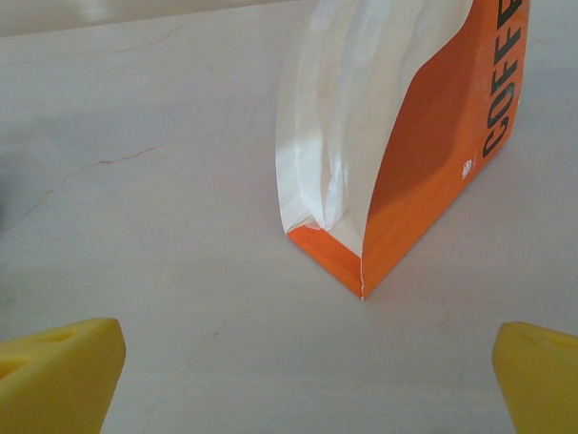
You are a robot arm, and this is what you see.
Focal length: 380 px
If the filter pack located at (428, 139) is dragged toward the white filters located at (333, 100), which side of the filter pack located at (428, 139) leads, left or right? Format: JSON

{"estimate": "left"}

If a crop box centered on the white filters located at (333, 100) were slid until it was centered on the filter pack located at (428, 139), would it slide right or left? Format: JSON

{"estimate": "right"}

